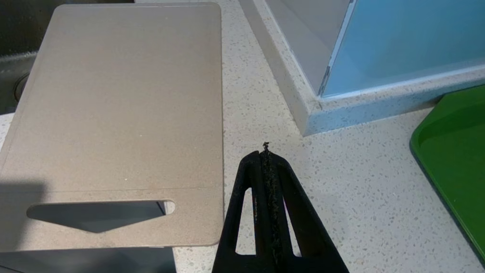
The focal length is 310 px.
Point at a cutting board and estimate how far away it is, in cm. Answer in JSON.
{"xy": [113, 144], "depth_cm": 35.4}
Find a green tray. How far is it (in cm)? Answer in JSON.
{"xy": [475, 136], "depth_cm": 35.7}
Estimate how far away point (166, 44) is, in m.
0.432
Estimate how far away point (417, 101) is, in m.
0.359
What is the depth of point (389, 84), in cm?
33.9
